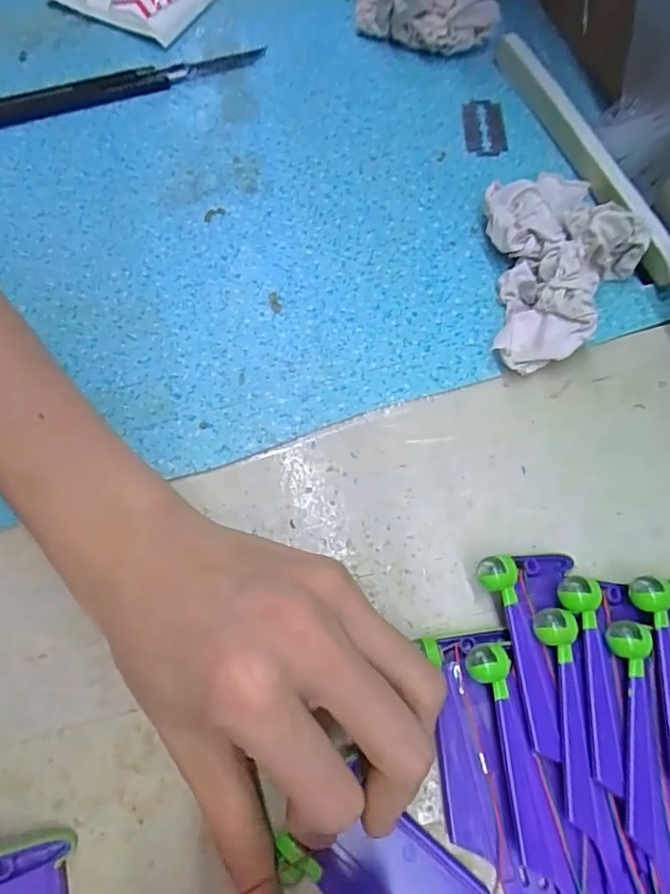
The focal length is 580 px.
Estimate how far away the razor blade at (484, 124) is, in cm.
31.4
